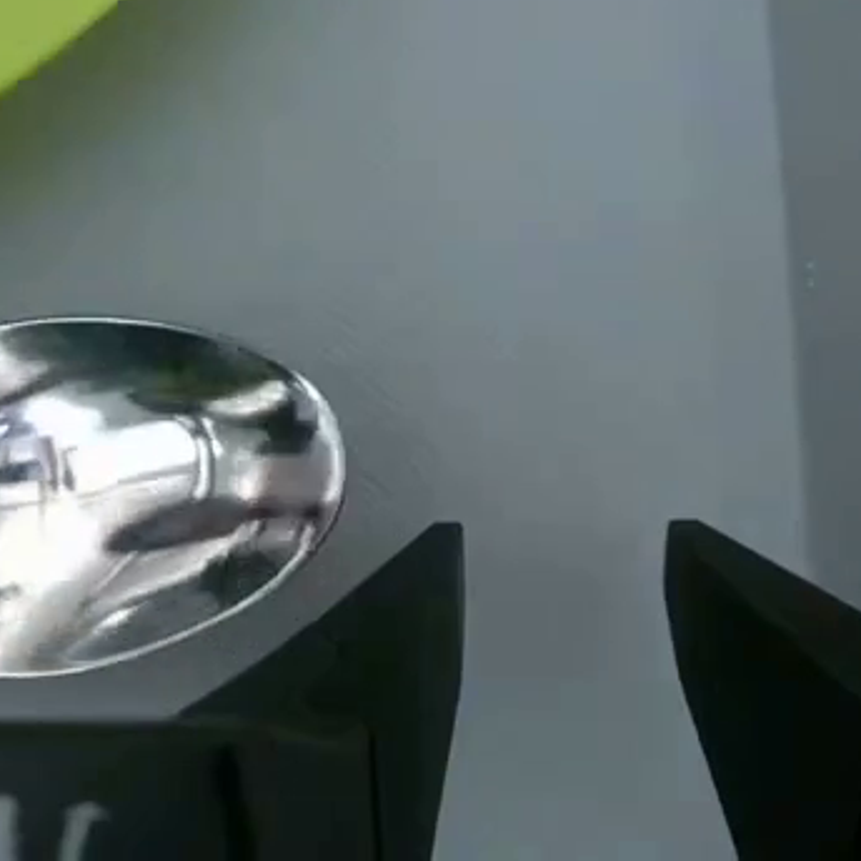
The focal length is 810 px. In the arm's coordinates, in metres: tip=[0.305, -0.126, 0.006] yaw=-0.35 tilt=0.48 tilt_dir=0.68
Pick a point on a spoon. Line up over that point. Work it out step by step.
Spoon: pixel (88, 491)
Going straight down, the gripper lands at: (527, 540)
Gap right in the image ≈ -0.060 m
Gap up in the image ≈ 0.009 m
Image right, in the arm's axes = (cos(yaw), sin(yaw)) = (cos(-0.35), sin(-0.35)) = (0.939, -0.343)
Image up, in the arm's axes = (-sin(yaw), cos(yaw)) = (0.343, 0.939)
Move = gap right × image right + gap up × image up = -0.060 × (0.939, -0.343) + 0.009 × (0.343, 0.939) = (-0.053, 0.029) m
New position = tip + move = (0.305, -0.126) + (-0.053, 0.029) = (0.252, -0.097) m
Distance to move = √((-0.053)² + 0.029²) = 0.060 m
Lined up already (within 0.02 m)? 0.060 ≥ 0.02, so no
